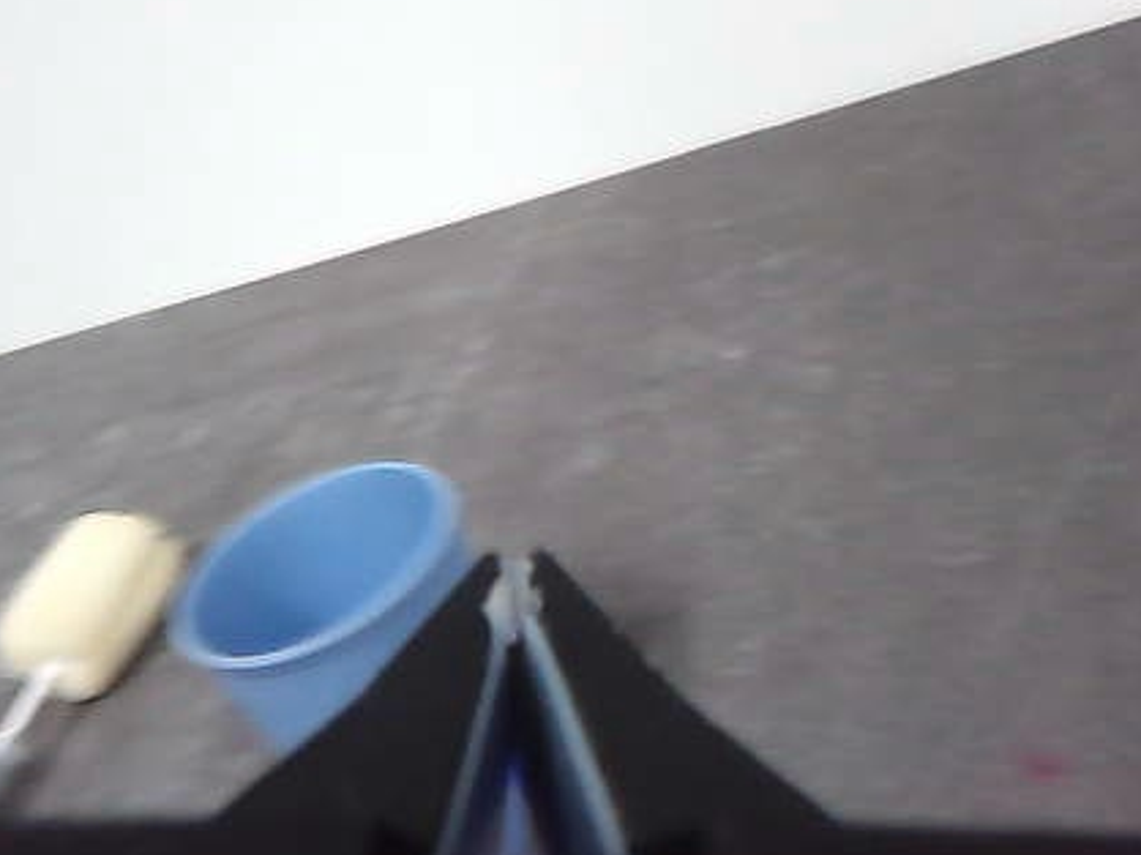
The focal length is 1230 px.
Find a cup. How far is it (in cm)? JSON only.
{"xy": [323, 580], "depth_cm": 38.1}
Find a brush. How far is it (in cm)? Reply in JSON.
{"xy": [72, 626], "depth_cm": 52.0}
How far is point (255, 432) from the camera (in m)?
0.686
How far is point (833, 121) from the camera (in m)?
0.746
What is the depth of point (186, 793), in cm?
44.6
